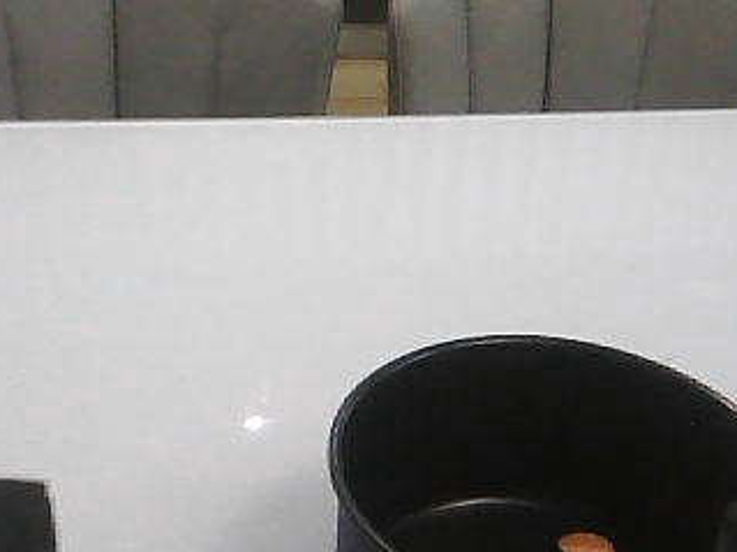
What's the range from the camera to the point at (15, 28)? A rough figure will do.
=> Approximately 1298 mm.
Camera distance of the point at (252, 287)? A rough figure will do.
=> Approximately 689 mm.
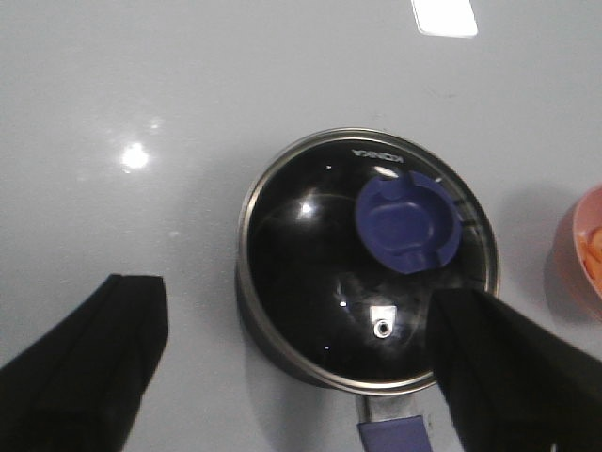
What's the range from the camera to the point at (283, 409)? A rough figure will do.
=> Approximately 331 mm.
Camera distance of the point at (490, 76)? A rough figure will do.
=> Approximately 513 mm.
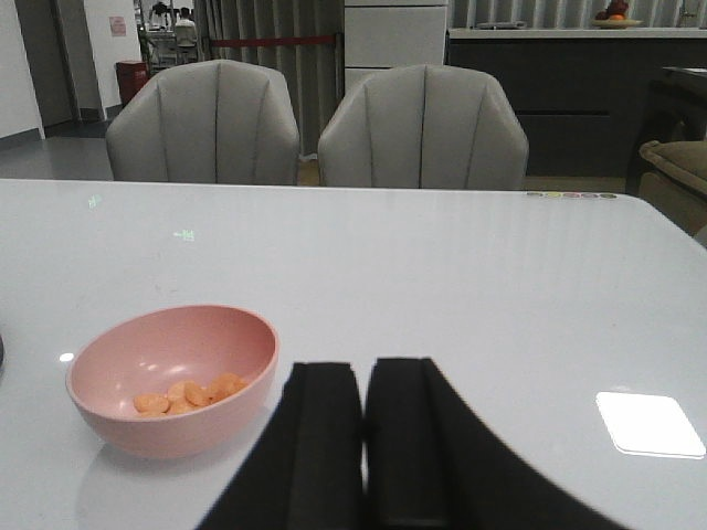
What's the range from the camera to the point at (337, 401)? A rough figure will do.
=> Approximately 100 mm.
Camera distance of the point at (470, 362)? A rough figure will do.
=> Approximately 457 mm.
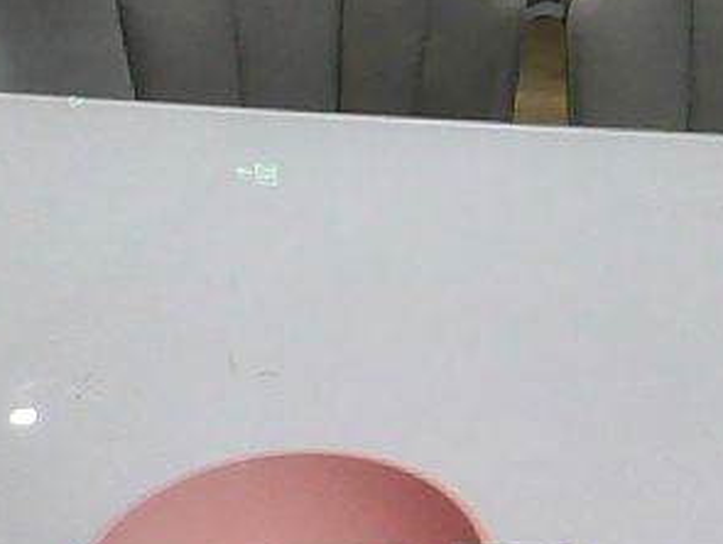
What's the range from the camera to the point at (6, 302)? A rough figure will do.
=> Approximately 693 mm.
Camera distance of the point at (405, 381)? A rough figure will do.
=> Approximately 594 mm.
